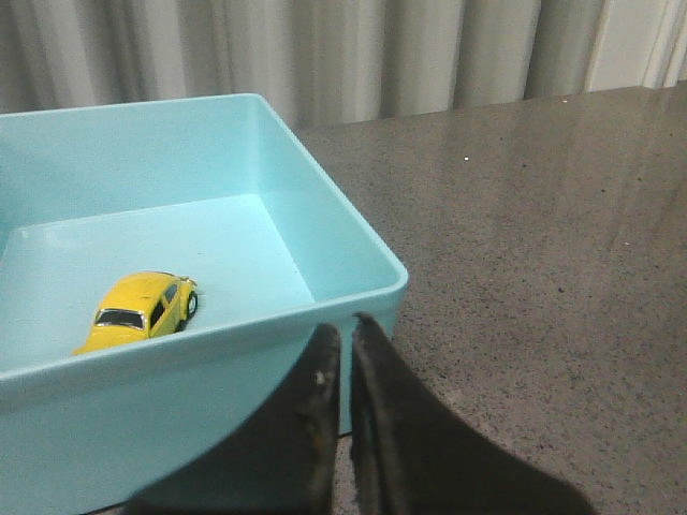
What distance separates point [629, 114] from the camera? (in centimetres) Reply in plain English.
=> 79.6 cm from the camera.
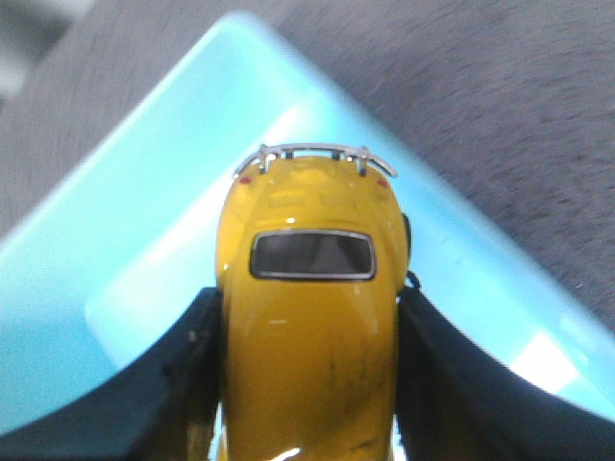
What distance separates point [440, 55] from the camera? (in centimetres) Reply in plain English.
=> 29.5 cm from the camera.
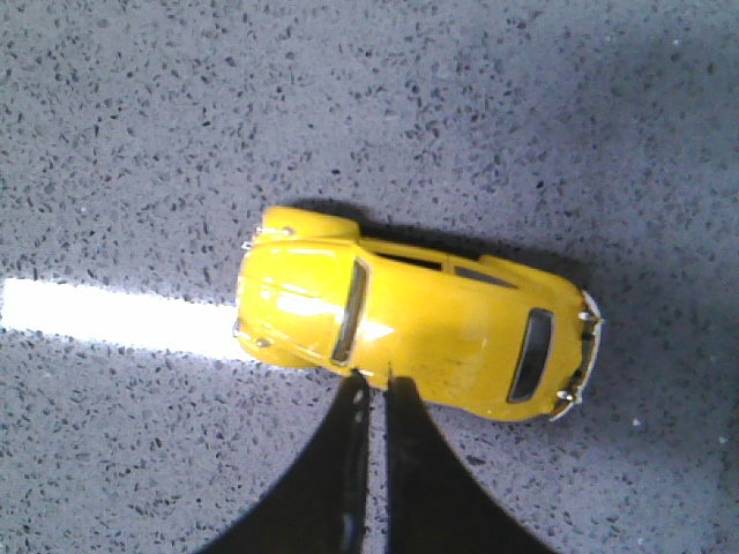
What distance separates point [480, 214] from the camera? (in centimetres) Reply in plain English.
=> 18.5 cm from the camera.
